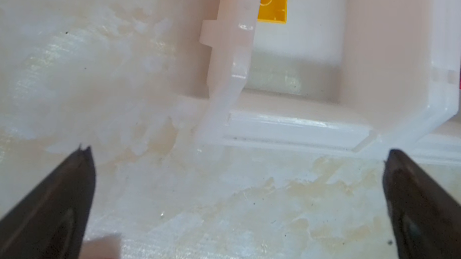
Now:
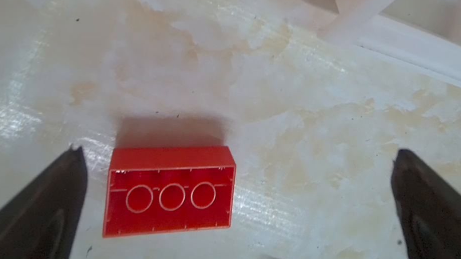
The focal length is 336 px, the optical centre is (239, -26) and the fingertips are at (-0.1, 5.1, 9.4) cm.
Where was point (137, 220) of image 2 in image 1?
out of view
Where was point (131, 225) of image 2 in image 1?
out of view
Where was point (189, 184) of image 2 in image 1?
out of view
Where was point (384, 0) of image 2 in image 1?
[229, 102]
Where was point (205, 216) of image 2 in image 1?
out of view
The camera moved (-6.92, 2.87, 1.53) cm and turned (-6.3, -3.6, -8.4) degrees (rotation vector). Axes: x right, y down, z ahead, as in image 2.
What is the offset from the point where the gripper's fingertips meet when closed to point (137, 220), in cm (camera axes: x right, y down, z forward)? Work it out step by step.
In image 1: out of view, so can't triangulate
Depth ~ 16.9 cm
Right of the camera ~ -5.1 cm
Down from the camera ~ 11.6 cm
From the fingertips = (right, down, depth) - fingertips = (-5.1, 11.6, 16.9) - (-0.1, 5.1, 9.4) = (-5.0, 6.5, 7.5) cm
Between the fingers? no
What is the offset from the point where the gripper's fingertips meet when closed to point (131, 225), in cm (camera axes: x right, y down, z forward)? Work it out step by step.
In image 1: out of view, so can't triangulate
Depth ~ 16.8 cm
Right of the camera ~ -5.4 cm
Down from the camera ~ 11.7 cm
From the fingertips = (right, down, depth) - fingertips = (-5.4, 11.7, 16.8) - (-0.1, 5.1, 9.4) = (-5.3, 6.6, 7.4) cm
Between the fingers? no
